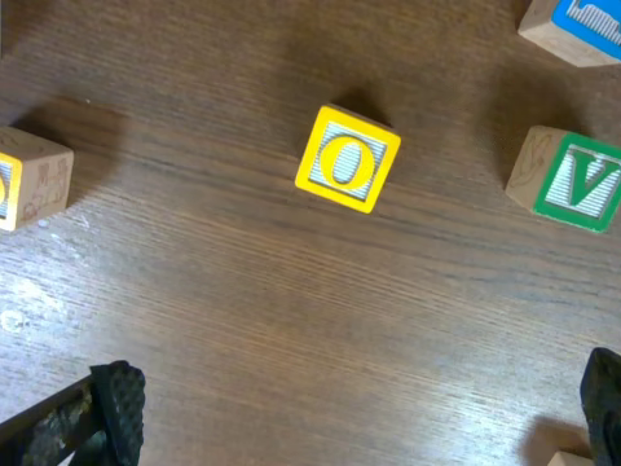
To line up with the block at (3, 168), the gripper must shift left.
Depth-wise, along the approach, the block at (3, 168) lies in front of the fingers by 0.078 meters.
